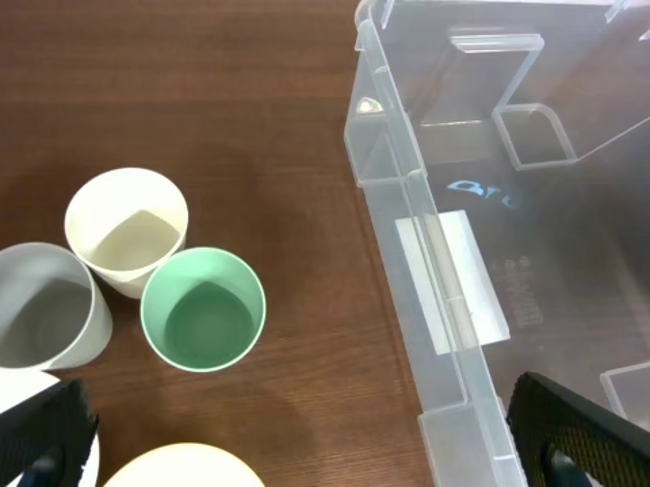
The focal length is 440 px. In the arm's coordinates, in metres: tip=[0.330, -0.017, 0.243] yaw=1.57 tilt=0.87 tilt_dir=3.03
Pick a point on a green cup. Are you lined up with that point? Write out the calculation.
Green cup: pixel (203, 296)
Where the gripper would land if it went straight down: (260, 424)
Offset right in the picture: about -0.048 m
Offset up in the picture: about 0.092 m
Picture right, in the arm's axes = (cos(yaw), sin(yaw)) = (cos(1.57), sin(1.57)) = (0.001, 1.000)
Picture up, in the arm's axes = (-sin(yaw), cos(yaw)) = (-1.000, 0.001)
Move = offset right * picture right + offset up * picture up = -0.048 * (0.001, 1.000) + 0.092 * (-1.000, 0.001) = (-0.092, -0.048) m
Target = tip + move = (0.330, -0.017) + (-0.092, -0.048) = (0.238, -0.065) m
Length of the move = sqrt((-0.092)^2 + (-0.048)^2) = 0.104 m
Lined up (within 0.02 m)? 0.104 >= 0.02, so no
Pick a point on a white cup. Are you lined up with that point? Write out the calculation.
White cup: pixel (125, 218)
Where the gripper would land if it went straight down: (260, 424)
Offset right in the picture: about -0.111 m
Offset up in the picture: about 0.145 m
Picture right, in the arm's axes = (cos(yaw), sin(yaw)) = (cos(1.57), sin(1.57)) = (0.001, 1.000)
Picture up, in the arm's axes = (-sin(yaw), cos(yaw)) = (-1.000, 0.001)
Move = offset right * picture right + offset up * picture up = -0.111 * (0.001, 1.000) + 0.145 * (-1.000, 0.001) = (-0.145, -0.111) m
Target = tip + move = (0.330, -0.017) + (-0.145, -0.111) = (0.185, -0.128) m
Length of the move = sqrt((-0.145)^2 + (-0.111)^2) = 0.183 m
Lined up (within 0.02 m)? 0.183 >= 0.02, so no
